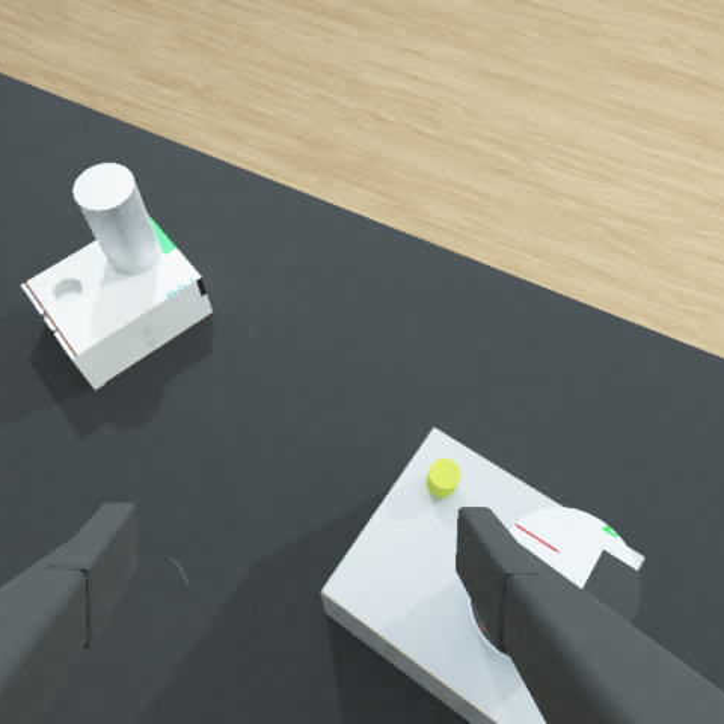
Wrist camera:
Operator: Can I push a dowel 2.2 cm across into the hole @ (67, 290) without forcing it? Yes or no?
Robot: No
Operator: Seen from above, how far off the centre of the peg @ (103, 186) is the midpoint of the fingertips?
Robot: 19.6 cm
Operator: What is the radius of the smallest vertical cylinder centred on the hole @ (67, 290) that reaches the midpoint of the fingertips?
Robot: 19.6 cm
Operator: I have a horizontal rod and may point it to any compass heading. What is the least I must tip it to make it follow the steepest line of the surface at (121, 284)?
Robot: 1°
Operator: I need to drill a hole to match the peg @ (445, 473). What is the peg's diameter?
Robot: 1.2 cm
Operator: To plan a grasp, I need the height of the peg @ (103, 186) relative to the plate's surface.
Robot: 4.9 cm
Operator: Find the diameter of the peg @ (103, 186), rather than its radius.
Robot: 2.7 cm
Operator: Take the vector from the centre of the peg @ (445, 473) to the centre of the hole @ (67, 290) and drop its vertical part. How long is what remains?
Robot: 20.0 cm
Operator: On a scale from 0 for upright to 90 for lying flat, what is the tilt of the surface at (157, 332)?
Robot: 0°
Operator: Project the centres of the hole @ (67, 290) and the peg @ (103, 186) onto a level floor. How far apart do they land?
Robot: 3.7 cm
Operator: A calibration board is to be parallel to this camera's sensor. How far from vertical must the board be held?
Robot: 62°
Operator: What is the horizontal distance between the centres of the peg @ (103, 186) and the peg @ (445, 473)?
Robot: 18.8 cm
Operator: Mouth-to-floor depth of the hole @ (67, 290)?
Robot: 0.6 cm
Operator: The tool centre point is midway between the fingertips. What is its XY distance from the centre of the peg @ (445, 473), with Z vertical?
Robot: 6.6 cm
